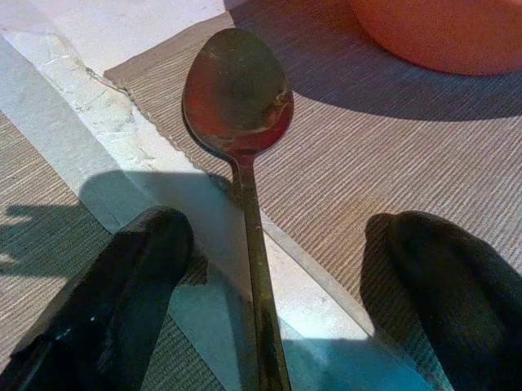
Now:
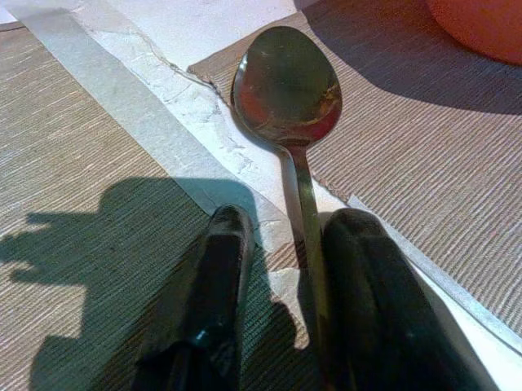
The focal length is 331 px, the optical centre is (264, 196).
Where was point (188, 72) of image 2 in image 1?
[104, 77]
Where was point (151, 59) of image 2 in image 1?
[66, 62]
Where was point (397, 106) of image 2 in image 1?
[314, 112]
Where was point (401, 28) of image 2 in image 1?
[326, 30]
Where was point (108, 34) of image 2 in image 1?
[23, 34]
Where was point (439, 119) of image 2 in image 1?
[352, 125]
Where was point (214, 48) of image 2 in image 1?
[134, 51]
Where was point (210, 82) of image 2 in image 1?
[125, 89]
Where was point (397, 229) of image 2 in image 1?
[298, 241]
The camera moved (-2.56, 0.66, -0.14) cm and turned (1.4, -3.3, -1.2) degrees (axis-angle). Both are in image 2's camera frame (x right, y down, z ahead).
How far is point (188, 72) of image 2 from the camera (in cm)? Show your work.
Same point in image 1: (104, 77)
Lens distortion: small
With the camera's turn undone = (104, 77) rotated by (-1.4, 3.3, 1.2) degrees = (130, 86)
Parallax in x = 130 − 188 = -58 px
Pixels from centre = 130 − 264 = -134 px
Depth = (focal length × move right − pixels from centre × move ahead) ÷ parallax = (331 × (-2.56) − (-134) × (-0.14)) ÷ (-58) = (-847.36 − 18.76) ÷ (-58) = -866.12 ÷ (-58) = 14.9 cm
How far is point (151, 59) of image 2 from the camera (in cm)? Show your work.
Same point in image 1: (66, 62)
Lens distortion: small
With the camera's turn undone = (66, 62) rotated by (-1.4, 3.3, 1.2) degrees = (95, 72)
Parallax in x = 95 − 151 = -56 px
Pixels from centre = 95 − 264 = -169 px
Depth = (focal length × move right − pixels from centre × move ahead) ÷ parallax = (331 × (-2.56) − (-169) × (-0.14)) ÷ (-56) = (-847.36 − 23.66) ÷ (-56) = -871.02 ÷ (-56) = 15.6 cm
